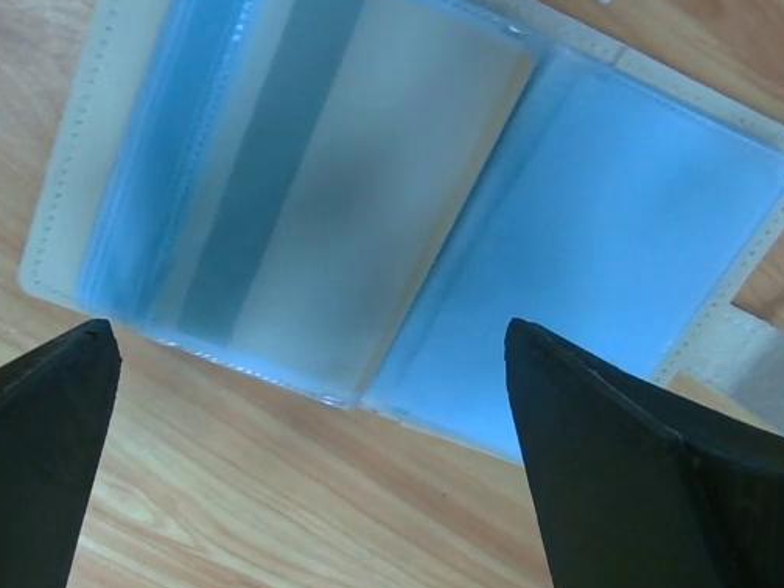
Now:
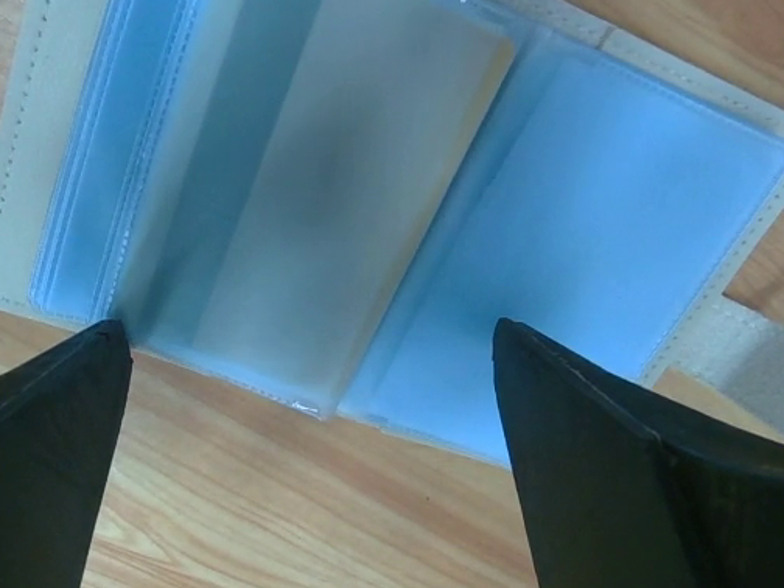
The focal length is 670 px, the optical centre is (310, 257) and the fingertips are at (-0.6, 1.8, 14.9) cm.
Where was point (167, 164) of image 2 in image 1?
[212, 165]
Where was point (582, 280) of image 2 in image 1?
[593, 289]
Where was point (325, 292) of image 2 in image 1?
[352, 292]
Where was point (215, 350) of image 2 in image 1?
[246, 345]
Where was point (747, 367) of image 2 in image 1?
[754, 374]
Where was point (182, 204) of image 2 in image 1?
[223, 207]
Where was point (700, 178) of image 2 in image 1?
[709, 189]
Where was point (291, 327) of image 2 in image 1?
[318, 325]
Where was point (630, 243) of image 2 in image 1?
[641, 251]
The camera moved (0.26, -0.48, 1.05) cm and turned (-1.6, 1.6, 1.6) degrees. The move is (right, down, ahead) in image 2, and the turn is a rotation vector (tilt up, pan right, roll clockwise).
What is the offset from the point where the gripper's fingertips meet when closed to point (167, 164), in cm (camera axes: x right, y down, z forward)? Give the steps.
Same point in image 1: (212, 165)
Lens distortion: small
With the camera's turn undone = (212, 165) rotated by (1.6, -1.6, -1.6) degrees = (190, 148)
Parallax in x = 190 - 167 = 23 px
Pixels from centre = 190 - 310 = -120 px
Depth = (focal length × move right - pixels from centre × move ahead) / parallax = (670 × 0.26 - (-120) × 1.05) / 23 = (174.2 - (-126)) / 23 = 300.2 / 23 = 13.1 cm
Right of the camera = (x - centre x) × depth / focal length = (167 - 310) × 13.1 / 670 = -2.8 cm
Down from the camera = (y - centre y) × depth / focal length = (164 - 257) × 13.1 / 670 = -1.8 cm
From the fingertips = (right, down, depth) - fingertips = (-2.8, -1.8, 13.1) - (-0.6, 1.8, 14.9) = (-2.2, -3.6, -1.8) cm
Between the fingers? no
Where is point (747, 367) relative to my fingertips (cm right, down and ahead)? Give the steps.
Same point in image 1: (754, 374)
Lens distortion: small
With the camera's turn undone = (754, 374) rotated by (1.6, -1.6, -1.6) degrees = (729, 341)
Parallax in y = 341 - 367 = -26 px
Pixels from centre = 341 - 257 = 84 px
Depth = (focal length × move down - pixels from centre × move ahead) / parallax = (670 × (-0.48) - 84 × 1.05) / (-26) = (-321.6 - 88.2) / (-26) = -409.8 / (-26) = 15.8 cm
Right of the camera = (x - centre x) × depth / focal length = (747 - 310) × 15.8 / 670 = 10.3 cm
Down from the camera = (y - centre y) × depth / focal length = (367 - 257) × 15.8 / 670 = 2.6 cm
From the fingertips = (right, down, depth) - fingertips = (10.3, 2.6, 15.8) - (-0.6, 1.8, 14.9) = (10.9, 0.8, 0.9) cm
Between the fingers? no
